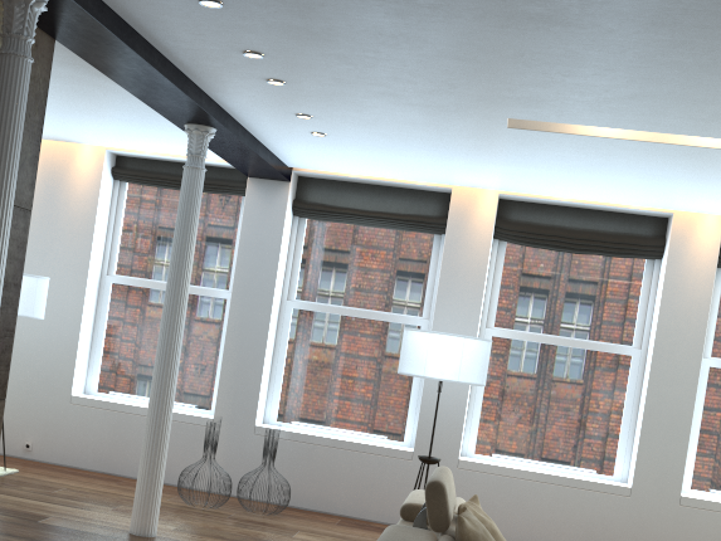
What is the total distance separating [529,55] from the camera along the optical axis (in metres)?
5.36

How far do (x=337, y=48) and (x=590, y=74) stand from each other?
1.22 meters

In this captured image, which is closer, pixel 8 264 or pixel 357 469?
pixel 8 264

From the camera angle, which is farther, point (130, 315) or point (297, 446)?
point (130, 315)

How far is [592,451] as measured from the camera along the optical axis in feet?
32.6

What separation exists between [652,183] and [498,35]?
141 inches

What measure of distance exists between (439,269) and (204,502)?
117 inches

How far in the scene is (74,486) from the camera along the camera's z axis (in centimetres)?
919

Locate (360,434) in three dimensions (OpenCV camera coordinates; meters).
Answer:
(0.00, 1.50, 10.19)

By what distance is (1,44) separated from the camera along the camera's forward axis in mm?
4884

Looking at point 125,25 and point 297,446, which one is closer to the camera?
point 125,25

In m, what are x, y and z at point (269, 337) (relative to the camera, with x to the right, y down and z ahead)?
(-0.82, 0.61, 10.10)

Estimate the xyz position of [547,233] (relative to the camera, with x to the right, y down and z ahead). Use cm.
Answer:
(162, -31, 1000)

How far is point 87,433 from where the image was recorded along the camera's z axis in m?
10.2

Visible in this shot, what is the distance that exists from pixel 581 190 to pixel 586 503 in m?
2.65

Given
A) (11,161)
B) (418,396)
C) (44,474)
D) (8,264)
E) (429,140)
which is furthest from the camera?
(418,396)

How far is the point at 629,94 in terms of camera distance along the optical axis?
586 centimetres

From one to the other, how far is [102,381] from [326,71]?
17.7 feet

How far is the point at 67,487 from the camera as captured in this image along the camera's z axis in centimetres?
906

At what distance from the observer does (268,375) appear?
10263 mm

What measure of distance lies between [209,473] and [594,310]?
3727 millimetres

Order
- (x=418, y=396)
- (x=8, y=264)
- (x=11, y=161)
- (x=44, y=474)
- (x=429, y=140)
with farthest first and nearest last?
(x=418, y=396)
(x=44, y=474)
(x=429, y=140)
(x=8, y=264)
(x=11, y=161)

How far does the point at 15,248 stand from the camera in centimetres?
563
